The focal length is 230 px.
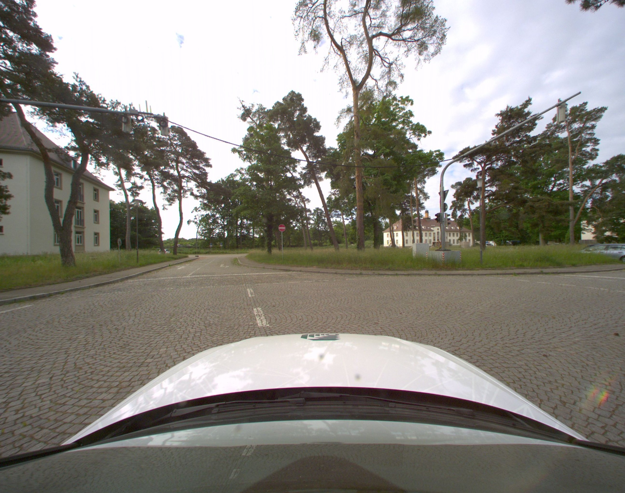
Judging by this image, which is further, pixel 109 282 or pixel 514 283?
pixel 109 282

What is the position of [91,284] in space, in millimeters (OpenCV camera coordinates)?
(-9970, 1714, 10346)

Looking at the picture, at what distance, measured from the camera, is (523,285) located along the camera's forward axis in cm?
831

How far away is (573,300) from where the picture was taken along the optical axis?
602 centimetres

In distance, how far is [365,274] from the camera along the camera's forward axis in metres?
13.4

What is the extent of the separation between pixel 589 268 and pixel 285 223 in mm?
21182

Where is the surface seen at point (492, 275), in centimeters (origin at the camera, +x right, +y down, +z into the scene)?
(894, 152, 1188)

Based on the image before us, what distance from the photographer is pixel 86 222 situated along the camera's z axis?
34.8 metres

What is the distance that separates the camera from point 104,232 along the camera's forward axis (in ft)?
129

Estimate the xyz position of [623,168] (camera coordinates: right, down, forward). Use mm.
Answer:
(61279, -15156, 46762)

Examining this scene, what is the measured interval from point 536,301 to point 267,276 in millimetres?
10510

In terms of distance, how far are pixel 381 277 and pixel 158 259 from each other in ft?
77.8

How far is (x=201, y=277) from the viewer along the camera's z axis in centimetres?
1223

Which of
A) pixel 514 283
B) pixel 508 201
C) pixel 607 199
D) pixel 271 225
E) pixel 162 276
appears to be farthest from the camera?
pixel 607 199

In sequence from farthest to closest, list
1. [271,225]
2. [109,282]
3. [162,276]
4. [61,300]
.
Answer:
[271,225], [162,276], [109,282], [61,300]

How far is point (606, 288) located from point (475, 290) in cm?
419

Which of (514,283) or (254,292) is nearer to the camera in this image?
(254,292)

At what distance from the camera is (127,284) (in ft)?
34.5

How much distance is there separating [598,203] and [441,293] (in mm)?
72479

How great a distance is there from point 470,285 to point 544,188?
226ft

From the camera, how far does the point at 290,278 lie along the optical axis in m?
11.6

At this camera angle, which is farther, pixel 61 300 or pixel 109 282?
pixel 109 282

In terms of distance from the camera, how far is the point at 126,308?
583cm
